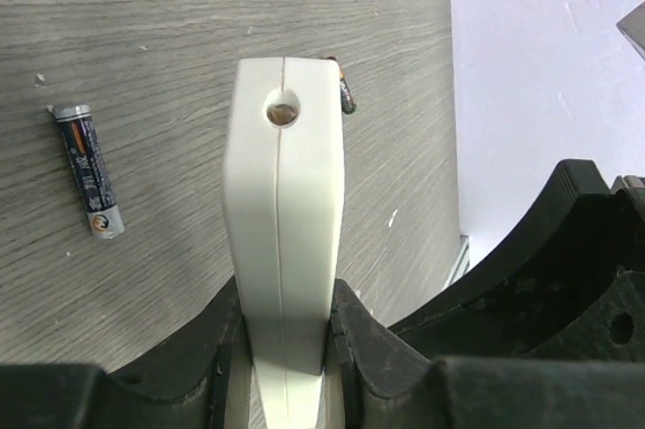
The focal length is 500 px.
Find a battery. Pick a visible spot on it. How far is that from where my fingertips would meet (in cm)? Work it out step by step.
Where the fingertips would meet: pixel (283, 288), depth ~ 14.9 cm
Battery: pixel (75, 122), depth ~ 14.6 cm
Ahead = object depth - fingertip depth = 14.6 - 14.9 = -0.3 cm
Right of the fingertips ~ -6.1 cm
Down from the fingertips ~ -4.9 cm
Distance = sqrt(ahead**2 + right**2 + down**2) = sqrt((-0.3)**2 + (-6.1)**2 + (-4.9)**2) = 7.8 cm
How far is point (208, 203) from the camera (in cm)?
21.4
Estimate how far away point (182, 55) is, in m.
0.20
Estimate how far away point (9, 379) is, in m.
0.03
